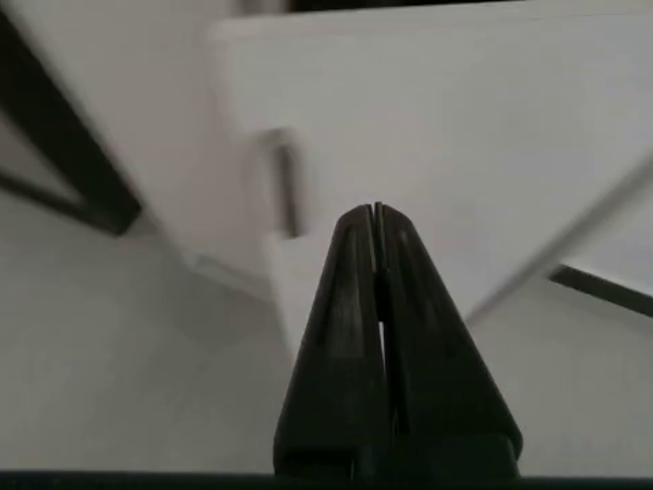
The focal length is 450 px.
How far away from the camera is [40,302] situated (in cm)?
97.8

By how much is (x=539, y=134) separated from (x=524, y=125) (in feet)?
0.047

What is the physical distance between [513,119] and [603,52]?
6.9 cm

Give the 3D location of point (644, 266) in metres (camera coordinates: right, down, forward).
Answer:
(0.536, 0.036, 0.726)

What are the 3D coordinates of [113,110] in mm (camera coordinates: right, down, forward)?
(-250, -158, 530)

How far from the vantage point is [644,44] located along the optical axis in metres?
0.260

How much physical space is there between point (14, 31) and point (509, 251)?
720 mm

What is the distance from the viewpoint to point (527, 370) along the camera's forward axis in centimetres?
89.5

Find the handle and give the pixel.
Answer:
(282, 184)

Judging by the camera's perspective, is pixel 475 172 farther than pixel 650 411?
No

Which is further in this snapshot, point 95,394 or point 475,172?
point 95,394

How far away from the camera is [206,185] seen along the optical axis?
60.3 cm

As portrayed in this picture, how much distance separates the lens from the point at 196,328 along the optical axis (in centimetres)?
95.8

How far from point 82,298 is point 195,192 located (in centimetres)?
52.4

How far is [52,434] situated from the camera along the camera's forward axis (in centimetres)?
88.7

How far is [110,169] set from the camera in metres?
0.901

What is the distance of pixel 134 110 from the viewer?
514 mm
